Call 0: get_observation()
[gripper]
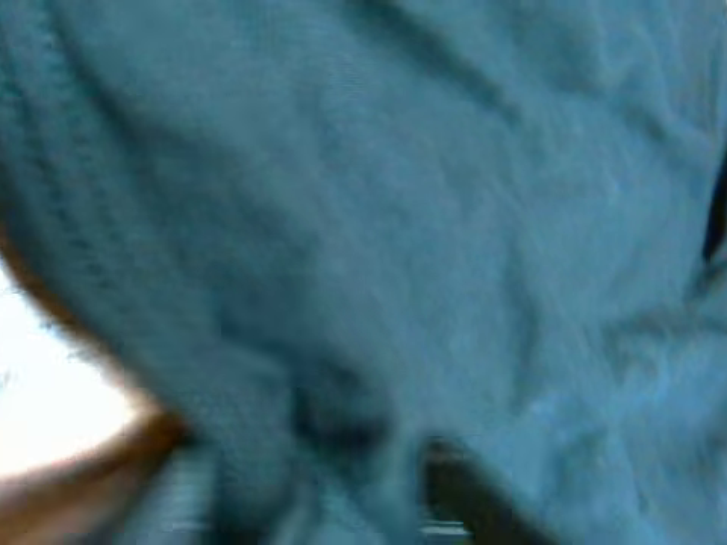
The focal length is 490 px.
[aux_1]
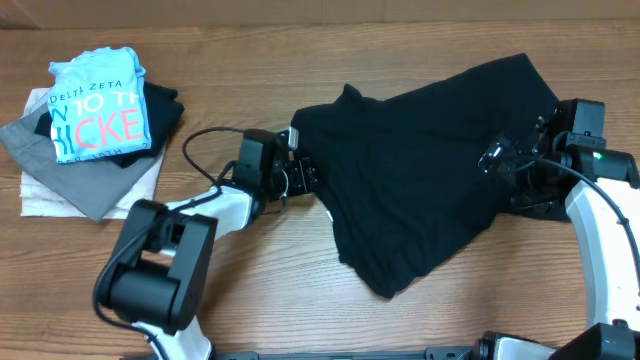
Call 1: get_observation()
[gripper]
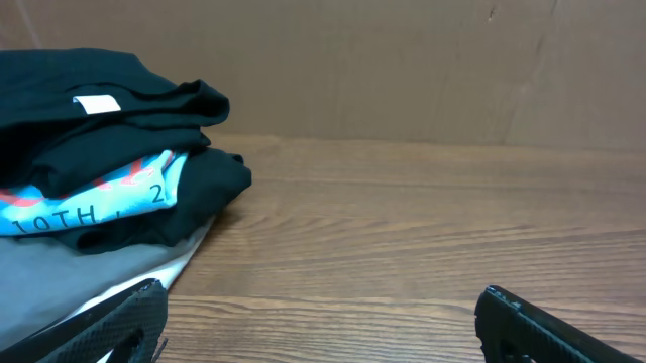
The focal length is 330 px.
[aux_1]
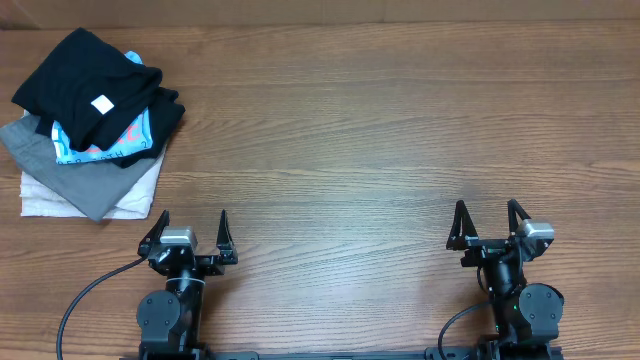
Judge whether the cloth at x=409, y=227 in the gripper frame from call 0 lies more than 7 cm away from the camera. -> Yes.
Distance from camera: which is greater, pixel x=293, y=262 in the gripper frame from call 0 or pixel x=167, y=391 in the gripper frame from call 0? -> pixel x=293, y=262 in the gripper frame from call 0
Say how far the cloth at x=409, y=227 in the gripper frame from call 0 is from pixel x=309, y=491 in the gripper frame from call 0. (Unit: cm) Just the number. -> 7.7
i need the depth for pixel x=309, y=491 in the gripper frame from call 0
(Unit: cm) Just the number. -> 11.1
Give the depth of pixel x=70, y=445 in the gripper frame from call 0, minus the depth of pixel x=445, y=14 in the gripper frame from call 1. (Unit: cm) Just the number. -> -43.1
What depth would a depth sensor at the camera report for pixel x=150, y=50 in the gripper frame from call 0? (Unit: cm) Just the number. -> 9.3
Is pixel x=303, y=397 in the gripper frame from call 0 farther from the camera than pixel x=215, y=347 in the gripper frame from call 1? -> No.
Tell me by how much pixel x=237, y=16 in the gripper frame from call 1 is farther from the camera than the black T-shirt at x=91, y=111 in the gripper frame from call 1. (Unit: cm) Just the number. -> 24.1
